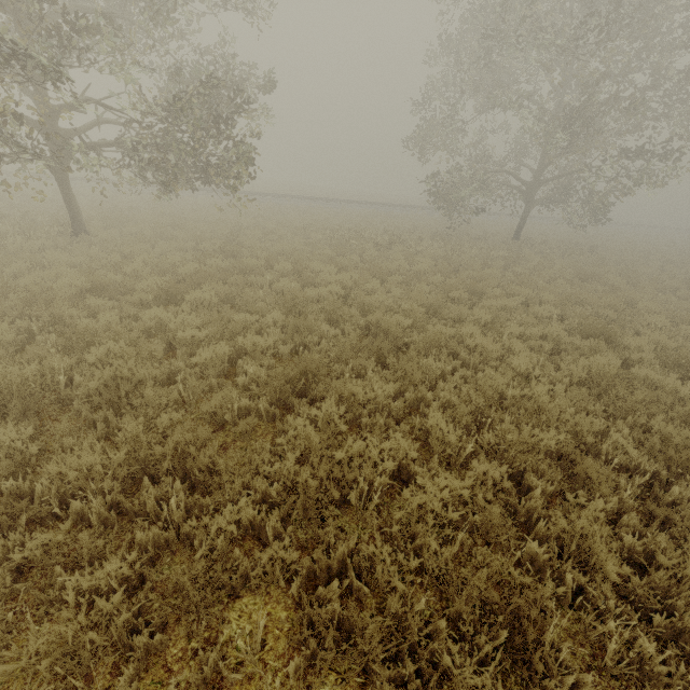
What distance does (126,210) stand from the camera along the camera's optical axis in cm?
1781

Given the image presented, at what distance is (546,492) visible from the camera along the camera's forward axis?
416 cm

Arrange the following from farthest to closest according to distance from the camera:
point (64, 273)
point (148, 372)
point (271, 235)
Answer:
point (271, 235) → point (64, 273) → point (148, 372)

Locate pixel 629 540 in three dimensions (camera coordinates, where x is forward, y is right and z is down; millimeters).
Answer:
(3598, 2962, 2041)

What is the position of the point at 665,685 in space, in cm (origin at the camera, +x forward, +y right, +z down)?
(259, 241, 256)

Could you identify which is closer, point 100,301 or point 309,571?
point 309,571

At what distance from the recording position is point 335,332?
727cm

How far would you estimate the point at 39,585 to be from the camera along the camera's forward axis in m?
2.93

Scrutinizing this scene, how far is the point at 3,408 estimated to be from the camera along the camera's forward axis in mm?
4336

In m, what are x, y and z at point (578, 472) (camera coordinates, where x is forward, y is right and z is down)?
(4.48, 3.03, 1.66)

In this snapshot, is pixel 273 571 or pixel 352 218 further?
pixel 352 218

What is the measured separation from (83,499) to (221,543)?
5.81ft

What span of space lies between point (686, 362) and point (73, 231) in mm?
18427

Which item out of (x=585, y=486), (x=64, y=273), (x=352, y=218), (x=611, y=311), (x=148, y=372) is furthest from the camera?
(x=352, y=218)

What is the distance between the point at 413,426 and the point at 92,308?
703 centimetres

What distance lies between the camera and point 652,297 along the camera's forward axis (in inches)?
506

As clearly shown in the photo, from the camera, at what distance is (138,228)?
13891 millimetres

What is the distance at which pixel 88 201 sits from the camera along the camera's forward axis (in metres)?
19.6

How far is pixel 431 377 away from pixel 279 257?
8.33 metres

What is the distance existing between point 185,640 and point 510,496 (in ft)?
11.4

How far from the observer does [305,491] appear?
3680 millimetres

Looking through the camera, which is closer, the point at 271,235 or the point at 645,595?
the point at 645,595

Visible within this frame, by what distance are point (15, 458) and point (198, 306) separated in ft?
14.9
